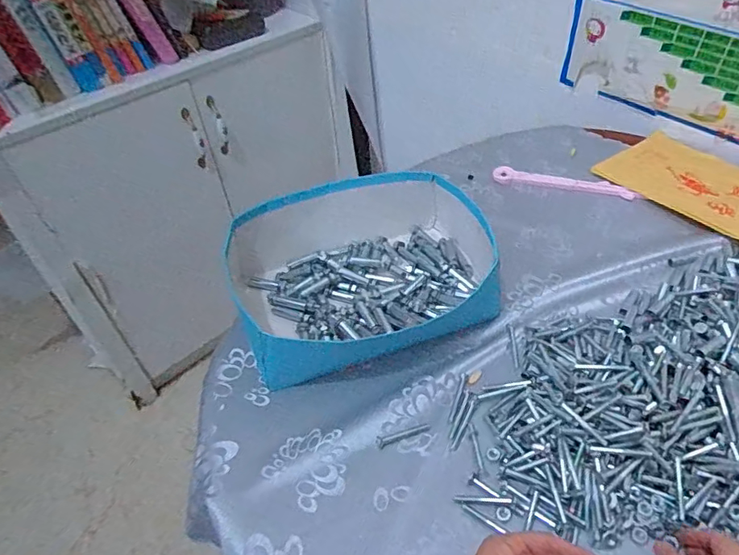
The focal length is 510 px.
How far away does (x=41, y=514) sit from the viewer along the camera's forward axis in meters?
1.265

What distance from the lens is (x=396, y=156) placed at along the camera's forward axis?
1468 millimetres

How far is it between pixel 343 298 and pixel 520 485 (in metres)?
0.294

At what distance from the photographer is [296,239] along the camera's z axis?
676mm

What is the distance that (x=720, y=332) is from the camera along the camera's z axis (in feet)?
1.687

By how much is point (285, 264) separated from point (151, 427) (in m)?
0.990

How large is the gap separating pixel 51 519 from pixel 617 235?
1385 mm

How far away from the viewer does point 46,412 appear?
1.559 meters

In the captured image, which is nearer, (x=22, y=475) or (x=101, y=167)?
(x=101, y=167)

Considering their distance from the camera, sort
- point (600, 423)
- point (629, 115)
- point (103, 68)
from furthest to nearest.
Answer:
point (103, 68)
point (629, 115)
point (600, 423)

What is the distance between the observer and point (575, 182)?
2.578 ft

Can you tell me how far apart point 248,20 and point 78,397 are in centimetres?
120.0

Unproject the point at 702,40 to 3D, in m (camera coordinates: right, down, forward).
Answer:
(0.507, -0.360, 0.739)

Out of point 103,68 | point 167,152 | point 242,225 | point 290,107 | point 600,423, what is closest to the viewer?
point 600,423

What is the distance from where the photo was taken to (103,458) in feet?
4.466

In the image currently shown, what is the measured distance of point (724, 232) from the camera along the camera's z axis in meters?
0.674

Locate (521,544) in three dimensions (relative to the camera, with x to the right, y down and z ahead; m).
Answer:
(0.119, 0.208, 0.386)

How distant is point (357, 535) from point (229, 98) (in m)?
1.033

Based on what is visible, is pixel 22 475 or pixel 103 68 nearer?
pixel 103 68

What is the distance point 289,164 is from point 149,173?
1.193 ft

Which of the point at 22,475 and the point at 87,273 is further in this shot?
the point at 22,475

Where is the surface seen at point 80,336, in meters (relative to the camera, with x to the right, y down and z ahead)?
(-0.832, 0.173, 1.533)

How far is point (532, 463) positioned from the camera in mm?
465
